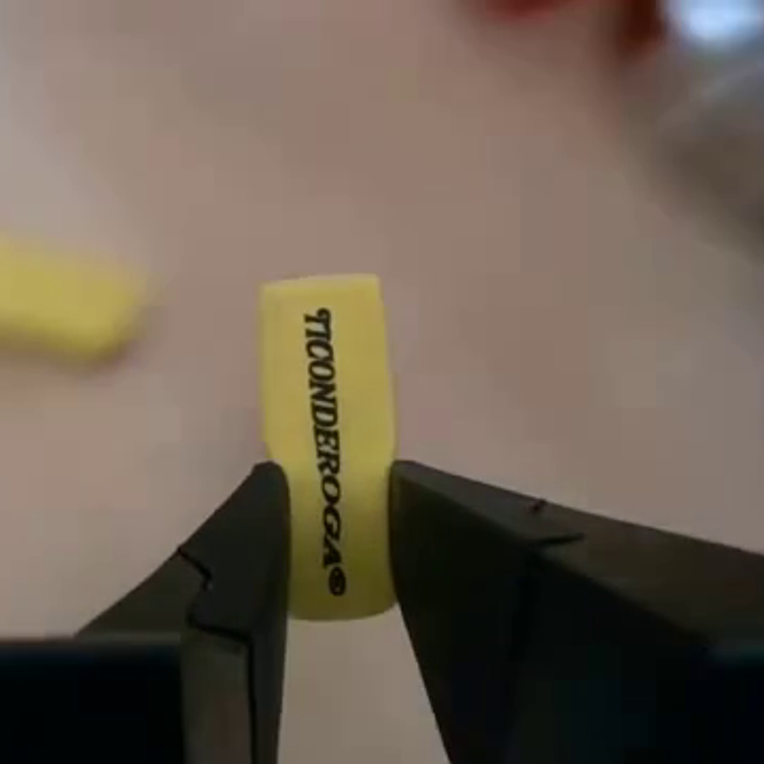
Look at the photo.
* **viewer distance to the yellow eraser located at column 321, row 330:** 12 cm
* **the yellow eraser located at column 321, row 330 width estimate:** 2 cm
